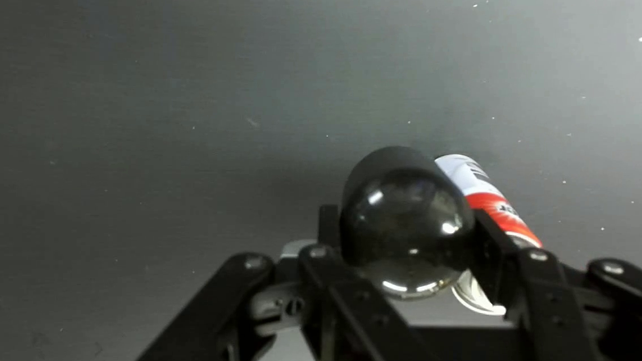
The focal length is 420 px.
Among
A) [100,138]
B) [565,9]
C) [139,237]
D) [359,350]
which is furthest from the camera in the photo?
[139,237]

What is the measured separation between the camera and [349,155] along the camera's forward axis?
0.353m

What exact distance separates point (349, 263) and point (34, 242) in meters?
0.399

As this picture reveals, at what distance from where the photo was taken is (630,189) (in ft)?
1.100

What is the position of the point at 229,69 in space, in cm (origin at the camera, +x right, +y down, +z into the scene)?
(-7.3, -8.9, 33.9)

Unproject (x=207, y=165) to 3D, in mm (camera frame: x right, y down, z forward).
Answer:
(-100, -13, 371)

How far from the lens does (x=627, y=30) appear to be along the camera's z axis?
29.6 cm

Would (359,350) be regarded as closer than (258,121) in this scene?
Yes

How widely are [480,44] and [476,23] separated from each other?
0.016m

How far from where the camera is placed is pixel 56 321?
0.456 metres

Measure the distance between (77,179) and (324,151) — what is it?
23.3 centimetres

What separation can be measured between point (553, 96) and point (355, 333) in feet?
1.001

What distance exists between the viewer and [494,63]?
314 millimetres

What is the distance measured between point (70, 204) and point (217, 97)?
0.614 feet

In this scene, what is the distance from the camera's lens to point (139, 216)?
397 millimetres

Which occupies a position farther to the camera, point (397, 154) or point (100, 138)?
point (100, 138)

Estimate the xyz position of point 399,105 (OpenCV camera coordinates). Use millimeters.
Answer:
(63, -60, 333)

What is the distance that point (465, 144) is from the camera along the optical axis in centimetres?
33.8

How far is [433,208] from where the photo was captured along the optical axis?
15.0cm

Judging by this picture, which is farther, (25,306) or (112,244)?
(25,306)

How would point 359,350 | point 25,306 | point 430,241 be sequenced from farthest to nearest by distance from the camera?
point 25,306 → point 430,241 → point 359,350

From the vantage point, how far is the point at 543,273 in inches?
4.45
